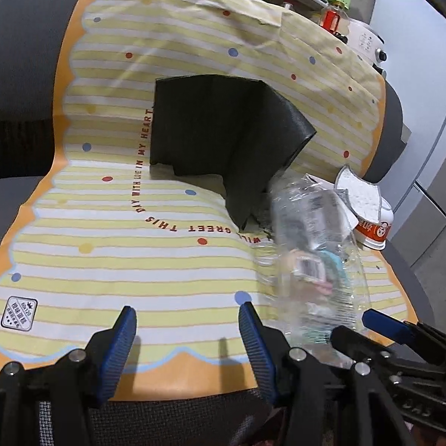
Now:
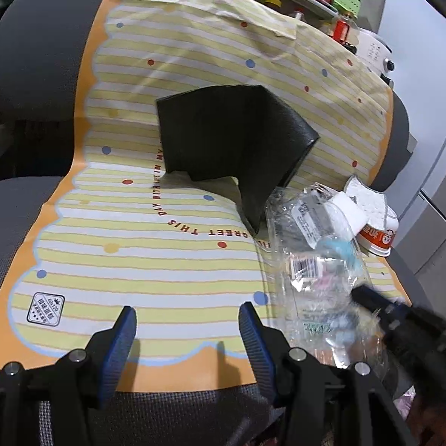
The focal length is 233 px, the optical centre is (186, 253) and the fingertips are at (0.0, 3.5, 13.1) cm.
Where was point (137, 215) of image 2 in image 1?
[114, 213]
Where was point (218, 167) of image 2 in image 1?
[205, 160]
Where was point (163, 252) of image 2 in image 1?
[139, 251]
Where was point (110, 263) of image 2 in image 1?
[84, 264]
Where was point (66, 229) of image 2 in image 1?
[42, 229]
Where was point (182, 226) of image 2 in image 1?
[161, 222]
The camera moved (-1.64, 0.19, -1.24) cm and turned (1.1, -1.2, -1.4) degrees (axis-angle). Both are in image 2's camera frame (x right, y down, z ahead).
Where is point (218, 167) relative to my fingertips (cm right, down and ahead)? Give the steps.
Match in image 1: (205, 160)
Lens distortion: too large to triangulate
Depth by eye ~ 31.8 cm
Right of the camera ~ 4.6 cm
Down from the camera ~ -12.3 cm
From the fingertips = (right, down, depth) - fingertips = (4.6, -12.3, 31.8) - (0.0, 3.5, 13.1) = (4.6, -15.8, 18.7) cm
Is that point where the fingertips would close? no
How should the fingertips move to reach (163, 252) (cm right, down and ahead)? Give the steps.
Match in image 1: (139, 251)
Lens distortion: small
Without the rotation = (139, 251) rotated by (-1.1, 1.2, 1.4) degrees = (144, 254)
Parallax in x = 144 - 163 = -19 px
Pixels from centre = 144 - 186 = -42 px
Depth = (focal length * move right - pixels from centre * move ahead) / parallax = (233 * (-1.64) - (-42) * (-1.24)) / (-19) = (-382.12 - 52.08) / (-19) = -434.2 / (-19) = 22.9 cm
Right of the camera = (x - centre x) * depth / focal length = (163 - 186) * 22.9 / 233 = -2.3 cm
Down from the camera = (y - centre y) * depth / focal length = (252 - 253) * 22.9 / 233 = -0.1 cm
From the fingertips = (right, down, depth) - fingertips = (-2.3, -0.1, 22.9) - (0.0, 3.5, 13.1) = (-2.3, -3.6, 9.8) cm
Is that point where the fingertips would close? no
